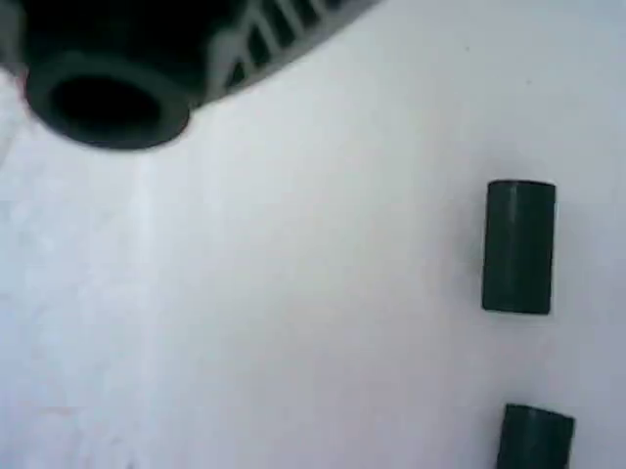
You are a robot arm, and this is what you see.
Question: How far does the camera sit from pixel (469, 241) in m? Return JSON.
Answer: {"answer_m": 0.244}

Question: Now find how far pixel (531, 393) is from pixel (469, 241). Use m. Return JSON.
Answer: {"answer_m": 0.090}

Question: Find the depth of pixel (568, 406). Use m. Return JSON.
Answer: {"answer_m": 0.242}

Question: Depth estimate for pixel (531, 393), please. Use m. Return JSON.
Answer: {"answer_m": 0.243}

